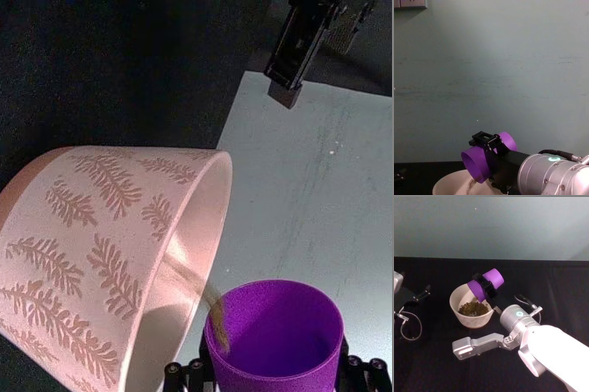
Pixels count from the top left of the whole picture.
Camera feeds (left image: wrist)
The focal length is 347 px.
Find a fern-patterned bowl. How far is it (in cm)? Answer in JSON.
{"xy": [82, 264], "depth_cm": 12.0}
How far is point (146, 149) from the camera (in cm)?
15.8
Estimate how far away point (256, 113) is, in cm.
81.8
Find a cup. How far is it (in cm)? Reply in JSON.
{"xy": [275, 343], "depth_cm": 16.4}
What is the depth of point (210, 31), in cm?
32.1
